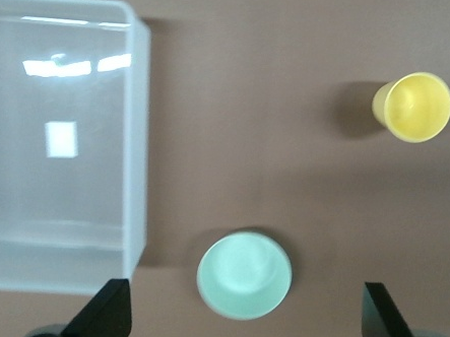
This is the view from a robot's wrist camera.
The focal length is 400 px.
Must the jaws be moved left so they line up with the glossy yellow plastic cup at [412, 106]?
no
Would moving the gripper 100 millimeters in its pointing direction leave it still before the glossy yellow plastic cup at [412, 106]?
yes
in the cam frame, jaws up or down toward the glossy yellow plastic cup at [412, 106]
up
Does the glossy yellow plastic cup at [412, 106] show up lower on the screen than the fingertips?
no
